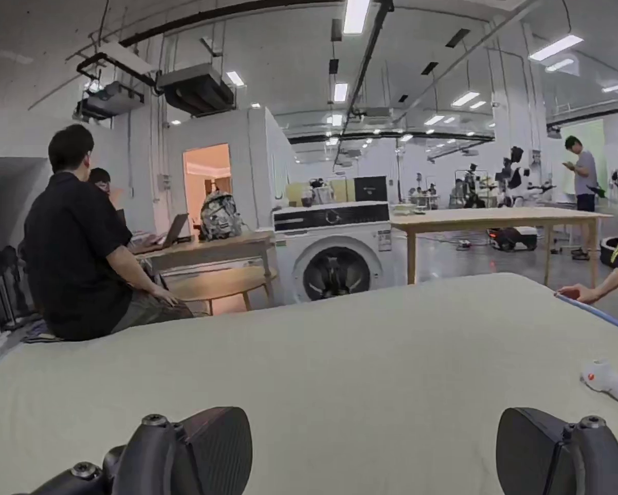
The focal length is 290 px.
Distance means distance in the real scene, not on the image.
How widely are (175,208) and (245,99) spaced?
4140 mm

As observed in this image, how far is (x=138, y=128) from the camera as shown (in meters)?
5.378

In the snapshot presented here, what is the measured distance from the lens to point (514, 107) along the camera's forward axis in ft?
16.092

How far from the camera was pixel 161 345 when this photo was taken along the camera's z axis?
0.750 metres

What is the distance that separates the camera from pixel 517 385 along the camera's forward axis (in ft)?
1.199

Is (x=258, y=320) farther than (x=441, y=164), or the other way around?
(x=441, y=164)

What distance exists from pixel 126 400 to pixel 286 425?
0.361 metres

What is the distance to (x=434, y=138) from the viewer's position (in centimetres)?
747.8

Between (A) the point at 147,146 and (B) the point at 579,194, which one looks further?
(A) the point at 147,146

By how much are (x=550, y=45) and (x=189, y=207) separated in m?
7.759

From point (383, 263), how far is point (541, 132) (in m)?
6.392

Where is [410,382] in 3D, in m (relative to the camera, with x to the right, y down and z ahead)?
(0.171, 0.237, 0.454)

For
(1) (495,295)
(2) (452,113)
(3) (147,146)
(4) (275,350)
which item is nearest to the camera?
(4) (275,350)

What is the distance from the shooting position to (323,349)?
0.629m

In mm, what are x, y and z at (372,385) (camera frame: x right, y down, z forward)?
(105, 243, 466)

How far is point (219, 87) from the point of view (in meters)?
5.125

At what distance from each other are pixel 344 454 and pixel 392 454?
0.065 metres

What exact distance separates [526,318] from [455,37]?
8.320m

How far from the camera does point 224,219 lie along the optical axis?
5.452 feet

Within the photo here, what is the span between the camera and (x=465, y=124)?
7.314 m

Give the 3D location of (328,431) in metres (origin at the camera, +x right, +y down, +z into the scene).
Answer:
(0.018, 0.269, 0.374)

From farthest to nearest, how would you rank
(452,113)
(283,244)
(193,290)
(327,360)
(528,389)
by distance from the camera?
(452,113), (193,290), (283,244), (327,360), (528,389)
